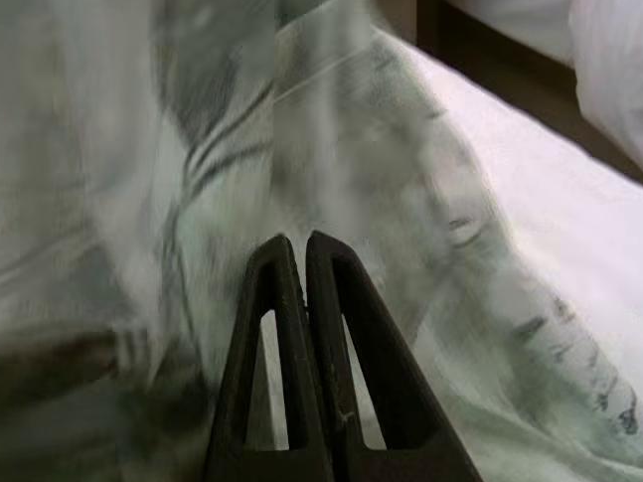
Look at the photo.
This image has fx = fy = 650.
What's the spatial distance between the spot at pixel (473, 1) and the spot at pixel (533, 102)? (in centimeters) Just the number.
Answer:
26.0
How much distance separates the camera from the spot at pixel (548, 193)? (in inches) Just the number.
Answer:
22.0
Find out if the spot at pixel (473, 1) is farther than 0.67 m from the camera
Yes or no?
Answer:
yes
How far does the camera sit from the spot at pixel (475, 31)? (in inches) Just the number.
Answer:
61.0
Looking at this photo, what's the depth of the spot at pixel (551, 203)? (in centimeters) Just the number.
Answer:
54.9
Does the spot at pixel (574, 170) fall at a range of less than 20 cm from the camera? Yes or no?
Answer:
no
